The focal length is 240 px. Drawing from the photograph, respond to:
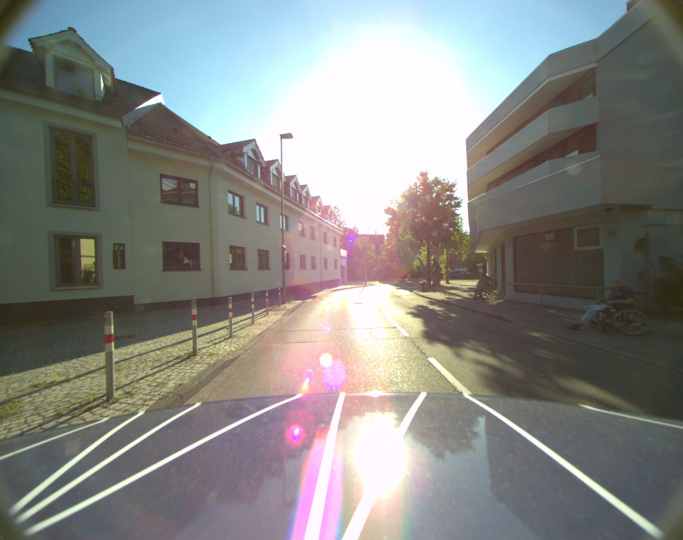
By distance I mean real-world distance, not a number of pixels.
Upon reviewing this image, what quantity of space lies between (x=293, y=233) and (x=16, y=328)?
14102 millimetres

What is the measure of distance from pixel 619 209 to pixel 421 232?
12608mm

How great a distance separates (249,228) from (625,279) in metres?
15.6

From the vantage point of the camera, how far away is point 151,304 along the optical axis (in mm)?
9759

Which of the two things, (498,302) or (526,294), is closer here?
(526,294)

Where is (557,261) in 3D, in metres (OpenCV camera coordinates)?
(8.17, -0.43, 9.14)

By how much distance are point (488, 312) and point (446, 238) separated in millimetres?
10381

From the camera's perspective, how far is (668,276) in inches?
299

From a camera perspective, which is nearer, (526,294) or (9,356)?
(9,356)

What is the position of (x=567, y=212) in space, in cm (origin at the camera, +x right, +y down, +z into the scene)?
(692, -186, 740)

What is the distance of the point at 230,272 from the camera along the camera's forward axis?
12104 millimetres

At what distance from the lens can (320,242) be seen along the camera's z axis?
2527cm

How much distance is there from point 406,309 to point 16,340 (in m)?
12.4

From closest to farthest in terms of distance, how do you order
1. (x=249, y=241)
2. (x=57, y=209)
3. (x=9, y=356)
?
(x=9, y=356) → (x=57, y=209) → (x=249, y=241)

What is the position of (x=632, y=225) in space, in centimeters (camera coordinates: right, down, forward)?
(886, -145, 734)

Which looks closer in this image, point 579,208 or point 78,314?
point 579,208

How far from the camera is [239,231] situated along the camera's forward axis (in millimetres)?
12813

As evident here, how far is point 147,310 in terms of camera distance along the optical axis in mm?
9676

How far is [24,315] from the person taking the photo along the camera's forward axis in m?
7.76

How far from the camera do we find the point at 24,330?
7.63m

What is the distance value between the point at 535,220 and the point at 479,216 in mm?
2749

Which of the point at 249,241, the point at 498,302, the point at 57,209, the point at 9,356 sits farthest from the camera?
the point at 249,241

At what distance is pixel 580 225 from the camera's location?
8293mm
